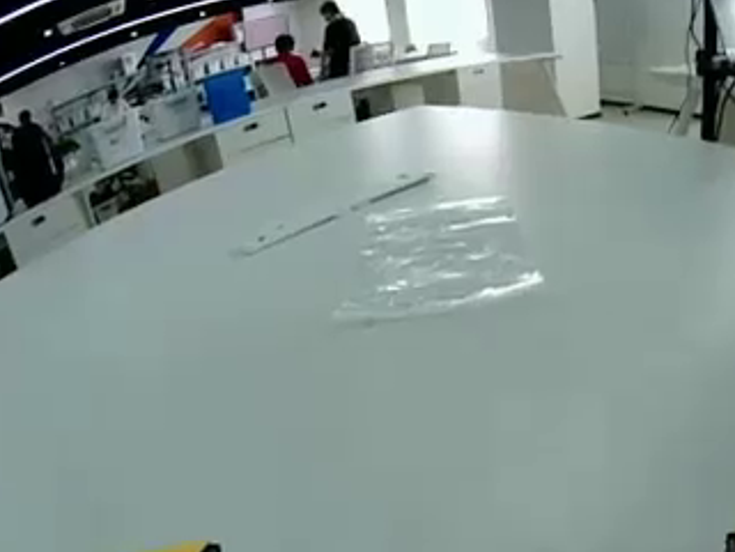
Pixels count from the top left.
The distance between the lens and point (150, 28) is 538.9 centimeters.
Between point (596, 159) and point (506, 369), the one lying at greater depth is point (596, 159).
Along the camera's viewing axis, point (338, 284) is 46.0 centimeters out.
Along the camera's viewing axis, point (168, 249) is 69.3 centimeters out.
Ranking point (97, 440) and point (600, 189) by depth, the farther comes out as point (600, 189).
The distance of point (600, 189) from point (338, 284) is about 34.6 centimeters.
